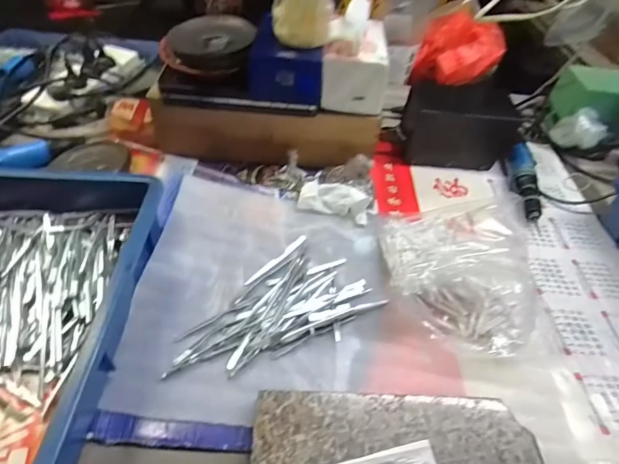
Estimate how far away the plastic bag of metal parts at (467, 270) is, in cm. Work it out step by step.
Edge pixels: (389, 279), (532, 279)
True size ≈ 17.0 cm
Apparent size = 532 - 389 = 143 px
Focal length ≈ 380 px
Distance = focal length * true size / apparent size = 380 * 17.0 / 143 = 45.2 cm
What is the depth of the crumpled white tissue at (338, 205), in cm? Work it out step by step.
Edge pixels: (300, 191), (367, 208)
True size ≈ 9.9 cm
Apparent size = sqrt((367 - 300)^2 + (208 - 191)^2) = 69 px
Distance = focal length * true size / apparent size = 380 * 9.9 / 69 = 54.5 cm
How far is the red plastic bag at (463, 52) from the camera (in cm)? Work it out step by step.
Edge pixels: (418, 49), (506, 49)
True size ≈ 19.3 cm
Apparent size = 506 - 418 = 88 px
Distance = focal length * true size / apparent size = 380 * 19.3 / 88 = 83.3 cm
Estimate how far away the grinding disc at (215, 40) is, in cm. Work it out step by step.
Edge pixels: (162, 38), (254, 38)
True size ≈ 12.6 cm
Apparent size = 254 - 162 = 92 px
Distance = focal length * true size / apparent size = 380 * 12.6 / 92 = 52.0 cm
